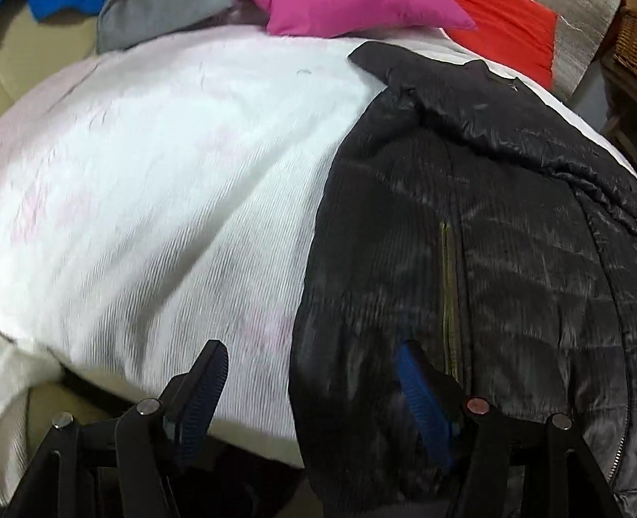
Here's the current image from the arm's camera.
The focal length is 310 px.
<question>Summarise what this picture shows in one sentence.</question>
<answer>Two black grippers with blue pads reach towards a black quilted jacket laid on a ribbed white cloth, with colourful cushions at the far edge.</answer>
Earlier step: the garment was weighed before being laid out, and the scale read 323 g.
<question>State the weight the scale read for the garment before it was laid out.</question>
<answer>323 g</answer>
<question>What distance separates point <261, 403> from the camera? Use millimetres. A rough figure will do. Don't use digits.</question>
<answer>one hundred fifty-two millimetres</answer>
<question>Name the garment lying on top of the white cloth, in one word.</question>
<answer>jacket</answer>
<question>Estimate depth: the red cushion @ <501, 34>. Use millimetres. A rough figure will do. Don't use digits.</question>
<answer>five hundred ninety-nine millimetres</answer>
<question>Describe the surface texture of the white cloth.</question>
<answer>finely ribbed, with wrinkles</answer>
